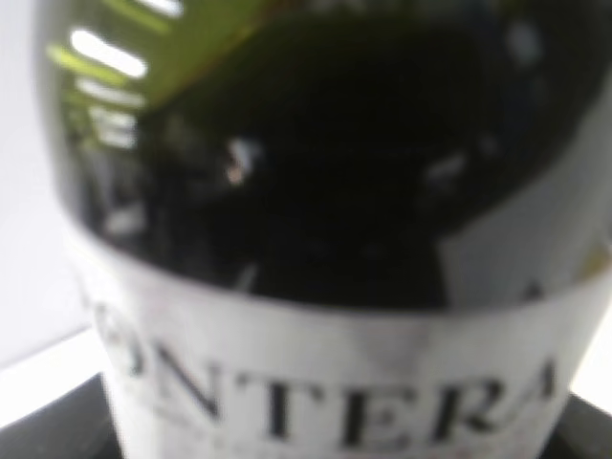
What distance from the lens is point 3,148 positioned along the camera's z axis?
361 mm

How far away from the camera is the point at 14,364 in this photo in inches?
13.78

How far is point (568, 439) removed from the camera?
2.58 inches

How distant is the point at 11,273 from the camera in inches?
15.55

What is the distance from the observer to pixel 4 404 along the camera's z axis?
0.312 metres

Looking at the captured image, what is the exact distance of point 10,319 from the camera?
40.4cm

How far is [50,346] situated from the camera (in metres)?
0.361
